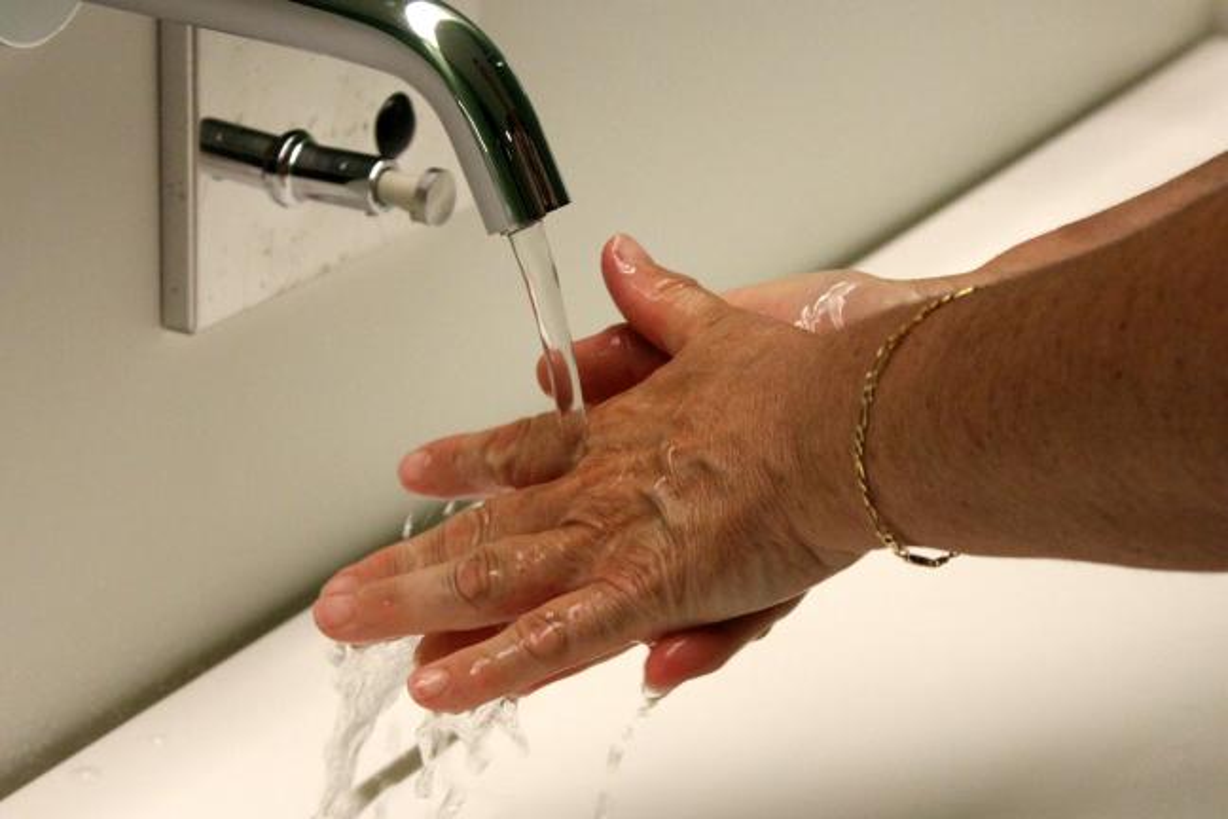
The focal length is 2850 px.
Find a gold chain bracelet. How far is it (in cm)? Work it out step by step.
Location: (865, 431)
Edges: (885, 545), (921, 308)
Size in the image = √((921 − 885)² + (545 − 308)²) = 240 px
True size ≈ 6.5 cm
Distance from the camera = focal length × true size / size in the image = 2850 × 6.5 / 240 = 77.2 cm
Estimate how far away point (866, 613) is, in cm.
95.8
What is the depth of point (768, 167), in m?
1.109
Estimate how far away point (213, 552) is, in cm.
91.0
